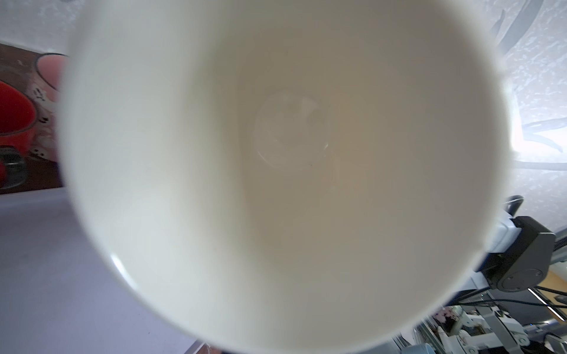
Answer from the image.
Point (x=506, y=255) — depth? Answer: 28 cm
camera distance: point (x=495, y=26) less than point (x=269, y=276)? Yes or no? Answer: no
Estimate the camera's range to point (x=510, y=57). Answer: 51 cm
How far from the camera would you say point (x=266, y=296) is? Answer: 7 cm
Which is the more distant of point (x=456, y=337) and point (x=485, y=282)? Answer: point (x=456, y=337)
